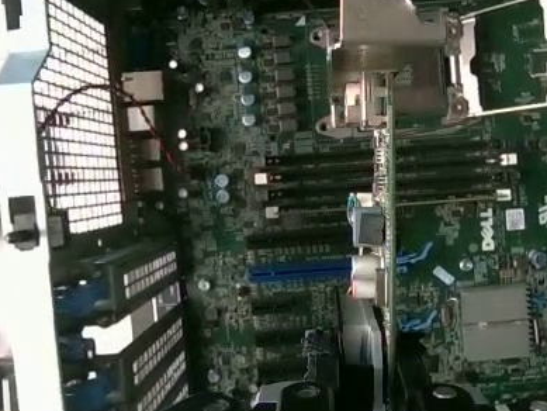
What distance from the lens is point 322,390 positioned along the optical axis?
0.362 feet

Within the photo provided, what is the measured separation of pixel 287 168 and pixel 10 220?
0.560 feet

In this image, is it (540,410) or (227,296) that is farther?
(227,296)

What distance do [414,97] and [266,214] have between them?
0.115 meters

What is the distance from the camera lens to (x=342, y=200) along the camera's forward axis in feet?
1.115

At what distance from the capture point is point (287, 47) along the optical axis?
0.340m

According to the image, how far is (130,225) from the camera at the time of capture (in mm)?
327

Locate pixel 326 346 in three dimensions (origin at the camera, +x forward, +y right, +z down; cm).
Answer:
(14.3, 1.4, 3.6)

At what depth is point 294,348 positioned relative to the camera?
0.353 meters

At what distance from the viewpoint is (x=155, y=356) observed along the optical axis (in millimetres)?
297

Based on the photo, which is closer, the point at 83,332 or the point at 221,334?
the point at 83,332

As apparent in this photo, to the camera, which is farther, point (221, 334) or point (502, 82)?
point (221, 334)

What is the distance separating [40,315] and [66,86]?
0.368 feet

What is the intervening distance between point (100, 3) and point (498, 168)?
0.248m

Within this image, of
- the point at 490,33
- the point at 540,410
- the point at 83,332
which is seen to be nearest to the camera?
the point at 540,410

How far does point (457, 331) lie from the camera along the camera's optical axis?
34.1 centimetres

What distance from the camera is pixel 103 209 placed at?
0.299 metres

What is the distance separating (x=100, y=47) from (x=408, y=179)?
192 mm

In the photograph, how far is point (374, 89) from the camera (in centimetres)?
14.2

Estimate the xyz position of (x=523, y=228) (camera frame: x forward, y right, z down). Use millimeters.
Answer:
(332, 156, 15)

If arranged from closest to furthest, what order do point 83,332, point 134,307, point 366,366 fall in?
point 366,366, point 83,332, point 134,307

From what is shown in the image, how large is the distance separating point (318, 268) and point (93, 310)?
14.1 centimetres

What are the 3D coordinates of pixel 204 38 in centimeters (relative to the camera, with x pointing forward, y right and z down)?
(34.8, -4.2, -10.4)
